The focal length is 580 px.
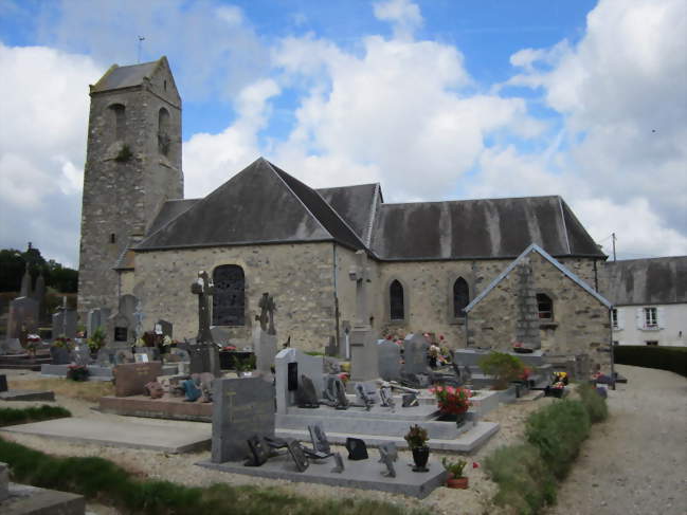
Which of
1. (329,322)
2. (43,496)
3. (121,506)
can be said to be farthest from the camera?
(329,322)

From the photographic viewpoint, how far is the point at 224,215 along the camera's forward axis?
69.6ft

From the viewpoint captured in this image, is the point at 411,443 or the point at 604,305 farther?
the point at 604,305

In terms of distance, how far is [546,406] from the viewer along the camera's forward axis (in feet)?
31.7

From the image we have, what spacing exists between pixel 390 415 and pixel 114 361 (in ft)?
28.8

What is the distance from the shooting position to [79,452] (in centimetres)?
717

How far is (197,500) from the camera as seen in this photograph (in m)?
5.41

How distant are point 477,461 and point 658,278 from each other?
1168 inches

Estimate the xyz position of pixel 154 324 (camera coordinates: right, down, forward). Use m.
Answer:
(-6.75, 2.38, 20.62)

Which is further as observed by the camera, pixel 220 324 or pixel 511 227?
pixel 511 227

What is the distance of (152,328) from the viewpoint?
67.4 ft

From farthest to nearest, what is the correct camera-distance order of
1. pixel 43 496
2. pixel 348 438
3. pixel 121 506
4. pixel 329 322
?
pixel 329 322
pixel 348 438
pixel 121 506
pixel 43 496

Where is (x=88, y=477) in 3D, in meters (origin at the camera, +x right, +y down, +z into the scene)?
(-2.68, 2.31, 6.08)

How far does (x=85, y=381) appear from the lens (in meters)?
13.7

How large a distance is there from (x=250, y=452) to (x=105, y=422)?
3464 millimetres

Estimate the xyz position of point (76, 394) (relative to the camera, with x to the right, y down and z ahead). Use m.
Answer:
(-5.40, 2.79, 11.71)

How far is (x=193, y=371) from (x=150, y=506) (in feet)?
22.8

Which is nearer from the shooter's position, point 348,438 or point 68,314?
point 348,438

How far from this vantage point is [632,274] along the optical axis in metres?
33.3

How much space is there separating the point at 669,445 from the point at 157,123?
25.6 metres

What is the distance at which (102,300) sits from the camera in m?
26.4

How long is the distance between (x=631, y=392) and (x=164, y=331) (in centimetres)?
1352

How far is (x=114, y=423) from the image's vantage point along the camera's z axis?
904 centimetres
